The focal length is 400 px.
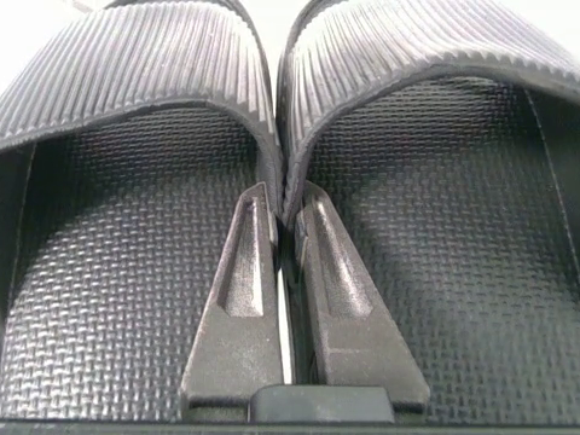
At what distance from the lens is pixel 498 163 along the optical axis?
0.17 meters

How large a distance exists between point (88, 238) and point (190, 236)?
0.04 m

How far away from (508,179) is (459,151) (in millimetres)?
21

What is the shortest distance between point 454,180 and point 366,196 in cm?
3.8

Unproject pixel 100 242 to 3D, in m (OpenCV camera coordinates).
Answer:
(-0.072, 0.009, 0.144)

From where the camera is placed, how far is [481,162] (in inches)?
6.66

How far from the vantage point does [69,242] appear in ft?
0.47

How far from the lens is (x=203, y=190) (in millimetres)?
156

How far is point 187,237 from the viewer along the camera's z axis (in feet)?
0.48

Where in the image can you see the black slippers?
(111, 278)

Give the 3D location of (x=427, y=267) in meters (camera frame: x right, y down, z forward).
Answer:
(0.048, 0.018, 0.145)

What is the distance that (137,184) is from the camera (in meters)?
0.16

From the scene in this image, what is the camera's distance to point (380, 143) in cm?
16.5

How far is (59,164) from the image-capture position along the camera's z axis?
0.15 m

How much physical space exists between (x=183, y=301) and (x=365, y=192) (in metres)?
0.08
